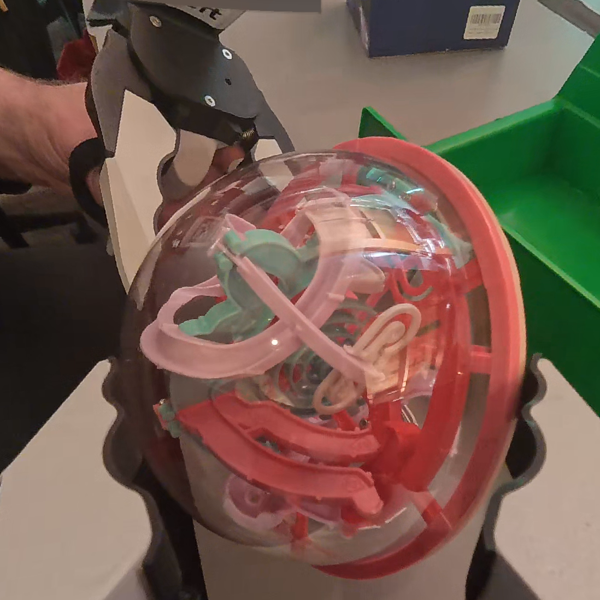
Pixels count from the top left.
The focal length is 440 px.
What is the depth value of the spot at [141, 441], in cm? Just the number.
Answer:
13.6
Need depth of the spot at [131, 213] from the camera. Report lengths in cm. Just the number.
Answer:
20.4
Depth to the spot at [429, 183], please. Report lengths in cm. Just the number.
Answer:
14.2
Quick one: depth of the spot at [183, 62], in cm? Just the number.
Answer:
25.7
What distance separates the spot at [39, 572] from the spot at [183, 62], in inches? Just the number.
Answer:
9.9
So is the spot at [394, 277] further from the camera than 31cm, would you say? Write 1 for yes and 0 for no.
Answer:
0
